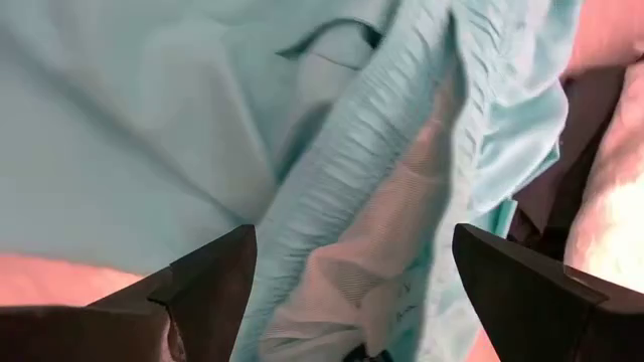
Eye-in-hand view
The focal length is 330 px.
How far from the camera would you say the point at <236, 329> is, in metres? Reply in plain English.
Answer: The distance from the camera to the point at <236, 329> is 0.090m.
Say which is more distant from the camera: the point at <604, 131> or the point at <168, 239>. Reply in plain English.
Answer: Ranking the point at <604, 131> and the point at <168, 239> by depth, the farther comes out as the point at <604, 131>.
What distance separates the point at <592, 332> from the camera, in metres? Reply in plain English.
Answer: Looking through the camera, the point at <592, 332> is about 0.057m away.
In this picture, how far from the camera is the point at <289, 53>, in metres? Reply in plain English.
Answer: The estimated depth of the point at <289, 53> from the camera is 0.169m.
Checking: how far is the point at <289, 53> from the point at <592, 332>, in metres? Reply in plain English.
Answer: Measured point to point, the point at <289, 53> and the point at <592, 332> are 0.160m apart.
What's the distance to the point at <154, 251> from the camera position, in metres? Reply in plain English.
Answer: The point at <154, 251> is at a depth of 0.160m.
